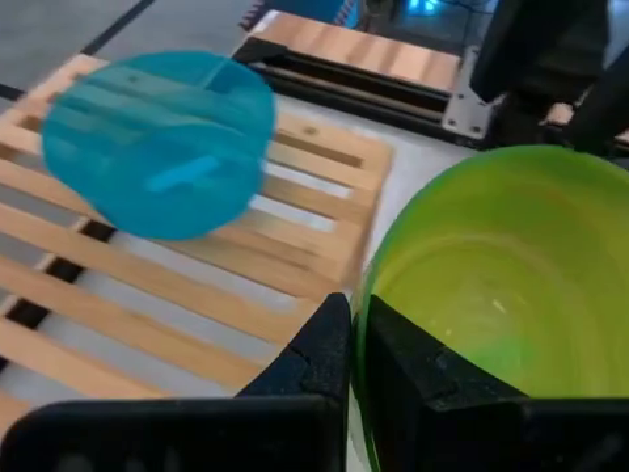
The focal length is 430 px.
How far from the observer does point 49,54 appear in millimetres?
2031

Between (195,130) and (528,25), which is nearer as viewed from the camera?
(528,25)

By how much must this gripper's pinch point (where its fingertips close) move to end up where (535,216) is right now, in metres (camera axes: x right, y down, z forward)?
(0.061, -0.026, 0.027)

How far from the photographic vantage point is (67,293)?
0.212 m

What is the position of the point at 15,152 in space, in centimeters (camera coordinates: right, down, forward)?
(-19.0, -5.3, 26.7)

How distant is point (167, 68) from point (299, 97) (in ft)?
1.143

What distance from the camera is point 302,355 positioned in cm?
7.2

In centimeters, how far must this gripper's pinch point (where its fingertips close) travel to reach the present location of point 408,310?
3.3

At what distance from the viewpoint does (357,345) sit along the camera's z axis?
3.56 inches

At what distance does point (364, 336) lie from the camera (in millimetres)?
89

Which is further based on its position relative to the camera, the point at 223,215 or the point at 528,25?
the point at 223,215

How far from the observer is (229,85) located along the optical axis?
22.9cm

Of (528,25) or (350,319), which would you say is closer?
(350,319)

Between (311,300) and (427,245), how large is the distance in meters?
0.093

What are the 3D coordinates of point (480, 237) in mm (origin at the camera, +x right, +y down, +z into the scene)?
(55, 1, 140)

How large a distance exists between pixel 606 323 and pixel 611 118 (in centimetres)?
6.8

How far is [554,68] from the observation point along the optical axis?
40.7 cm

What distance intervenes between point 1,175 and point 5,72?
221.1cm

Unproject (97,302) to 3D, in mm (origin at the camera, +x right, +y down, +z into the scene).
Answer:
(-108, 33, 210)

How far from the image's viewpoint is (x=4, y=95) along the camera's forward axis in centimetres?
185.1

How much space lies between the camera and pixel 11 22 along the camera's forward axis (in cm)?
217.6

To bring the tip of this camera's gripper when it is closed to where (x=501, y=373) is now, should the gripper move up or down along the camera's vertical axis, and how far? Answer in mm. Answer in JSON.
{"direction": "down", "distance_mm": 25}

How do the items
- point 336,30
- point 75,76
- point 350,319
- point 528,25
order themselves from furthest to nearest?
point 336,30 > point 75,76 > point 528,25 > point 350,319

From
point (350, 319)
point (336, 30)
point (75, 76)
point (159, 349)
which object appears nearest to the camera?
point (350, 319)

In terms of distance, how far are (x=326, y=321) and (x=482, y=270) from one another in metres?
0.077

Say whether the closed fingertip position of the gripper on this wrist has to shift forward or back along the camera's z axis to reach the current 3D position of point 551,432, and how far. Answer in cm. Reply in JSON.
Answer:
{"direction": "back", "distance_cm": 7.4}

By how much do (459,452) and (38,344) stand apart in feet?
0.684
